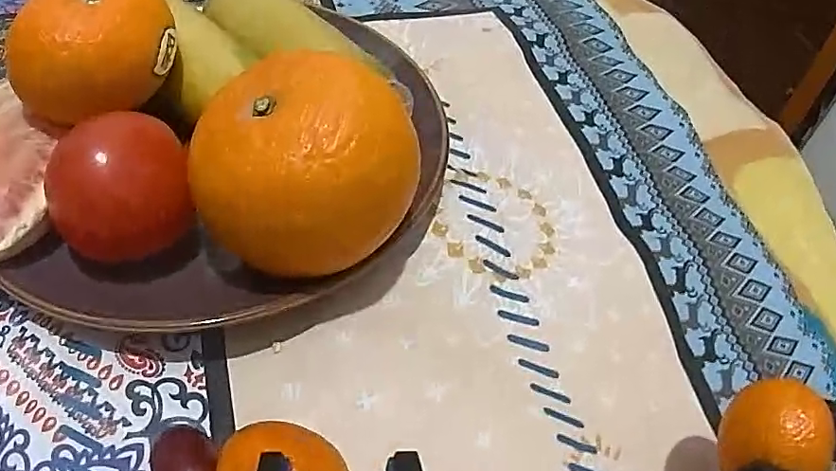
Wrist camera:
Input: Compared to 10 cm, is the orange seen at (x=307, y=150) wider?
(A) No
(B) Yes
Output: (A)
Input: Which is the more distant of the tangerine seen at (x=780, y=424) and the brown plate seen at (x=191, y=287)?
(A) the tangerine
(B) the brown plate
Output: (B)
